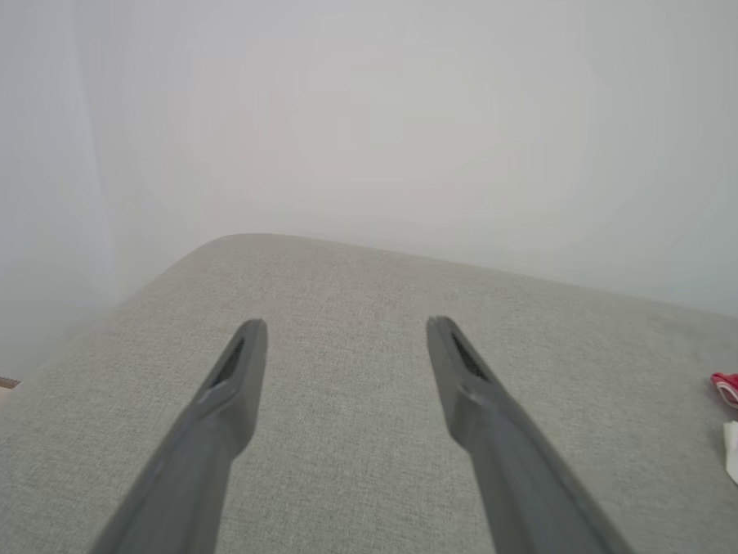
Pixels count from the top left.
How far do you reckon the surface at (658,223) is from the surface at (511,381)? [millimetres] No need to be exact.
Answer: 499 mm
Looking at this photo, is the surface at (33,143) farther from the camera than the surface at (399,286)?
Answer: yes
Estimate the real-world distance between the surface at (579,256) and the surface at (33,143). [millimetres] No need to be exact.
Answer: 891 mm
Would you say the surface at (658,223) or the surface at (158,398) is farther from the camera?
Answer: the surface at (658,223)
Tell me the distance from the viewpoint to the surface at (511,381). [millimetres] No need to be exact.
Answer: 315 mm
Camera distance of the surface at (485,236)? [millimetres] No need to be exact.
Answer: 679 mm
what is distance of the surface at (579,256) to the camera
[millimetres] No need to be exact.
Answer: 680 mm
